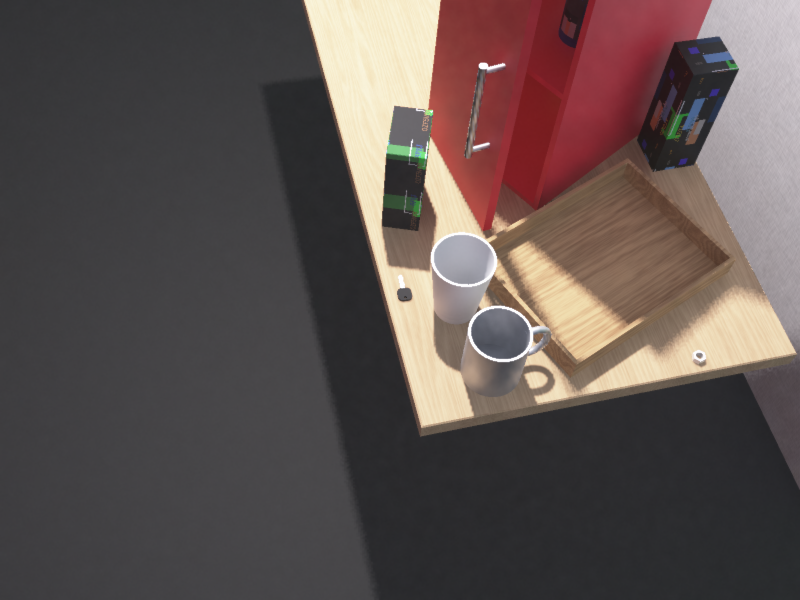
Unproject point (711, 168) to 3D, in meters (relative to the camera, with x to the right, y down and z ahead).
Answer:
(0.701, -0.296, 2.172)

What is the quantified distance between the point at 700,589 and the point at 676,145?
3.062ft

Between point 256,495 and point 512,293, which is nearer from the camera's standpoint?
point 512,293

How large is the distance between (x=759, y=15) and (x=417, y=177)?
96.5 cm

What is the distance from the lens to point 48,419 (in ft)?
6.66

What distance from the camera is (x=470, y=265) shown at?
4.377 ft

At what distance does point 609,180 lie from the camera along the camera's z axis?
58.79 inches

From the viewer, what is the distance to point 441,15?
1.34m

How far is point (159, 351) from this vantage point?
213.3cm

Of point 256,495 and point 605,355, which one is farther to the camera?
point 256,495

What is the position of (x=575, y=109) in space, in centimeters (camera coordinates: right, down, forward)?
(23.8, -25.9, 131.0)

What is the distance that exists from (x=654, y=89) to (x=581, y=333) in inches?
16.26

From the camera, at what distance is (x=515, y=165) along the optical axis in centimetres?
150.3

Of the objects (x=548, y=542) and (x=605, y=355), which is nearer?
(x=605, y=355)

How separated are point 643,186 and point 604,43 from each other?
1.028 feet

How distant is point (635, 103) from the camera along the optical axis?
4.785ft

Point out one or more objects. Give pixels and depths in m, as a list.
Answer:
- tray (603,264): 1.417 m
- cup (463,268): 1.344 m

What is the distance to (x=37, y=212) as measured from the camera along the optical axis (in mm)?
2321
